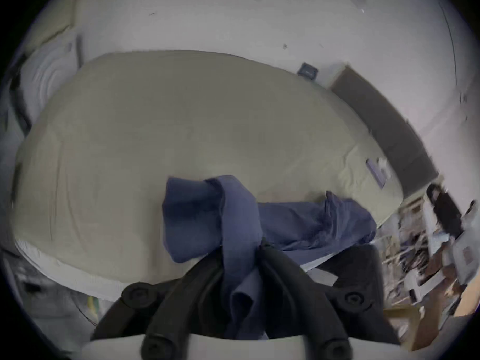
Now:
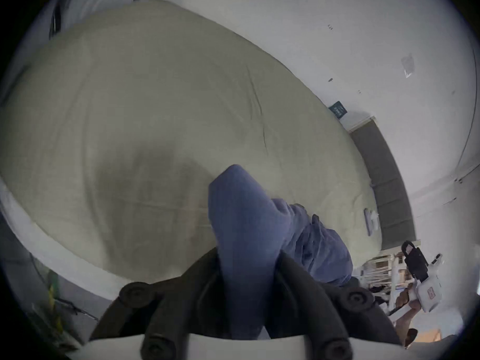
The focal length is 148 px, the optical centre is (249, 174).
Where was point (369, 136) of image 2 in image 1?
[350, 83]
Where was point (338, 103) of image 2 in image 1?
[304, 64]
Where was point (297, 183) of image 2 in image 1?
[240, 166]
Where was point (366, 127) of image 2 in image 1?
[344, 75]
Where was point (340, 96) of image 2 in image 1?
[304, 57]
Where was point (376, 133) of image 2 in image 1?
[356, 78]
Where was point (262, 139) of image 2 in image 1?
[190, 140]
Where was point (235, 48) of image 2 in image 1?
[168, 66]
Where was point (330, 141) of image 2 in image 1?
[297, 105]
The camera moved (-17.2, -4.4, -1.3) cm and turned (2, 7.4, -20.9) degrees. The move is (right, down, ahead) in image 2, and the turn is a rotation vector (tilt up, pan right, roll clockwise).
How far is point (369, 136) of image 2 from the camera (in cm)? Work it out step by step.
Same point in image 1: (350, 83)
Lens distortion: too large to triangulate
Estimated depth ≈ 104.1 cm
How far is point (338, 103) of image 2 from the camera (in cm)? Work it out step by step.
Same point in image 1: (304, 64)
Lens distortion: too large to triangulate
Estimated depth ≈ 107.7 cm
